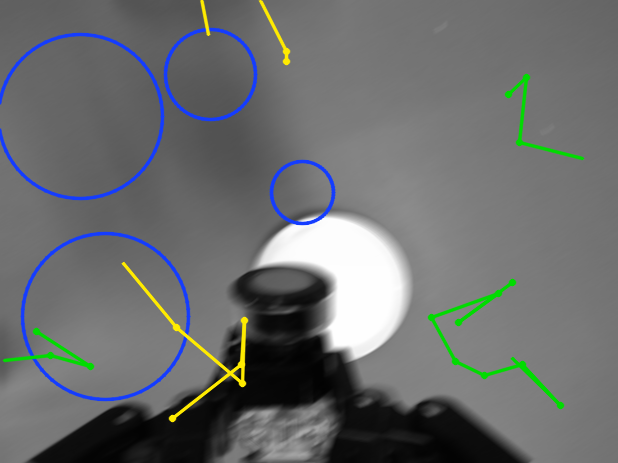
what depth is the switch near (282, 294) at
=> 129 millimetres
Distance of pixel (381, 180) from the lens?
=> 442 millimetres
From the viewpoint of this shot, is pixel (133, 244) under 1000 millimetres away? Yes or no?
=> yes
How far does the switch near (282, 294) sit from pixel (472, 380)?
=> 443 millimetres
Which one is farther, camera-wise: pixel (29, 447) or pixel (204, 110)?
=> pixel (29, 447)
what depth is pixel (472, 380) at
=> 476 millimetres
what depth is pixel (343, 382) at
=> 130 millimetres
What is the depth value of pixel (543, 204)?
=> 437 millimetres
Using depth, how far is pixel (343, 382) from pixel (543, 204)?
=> 413 millimetres
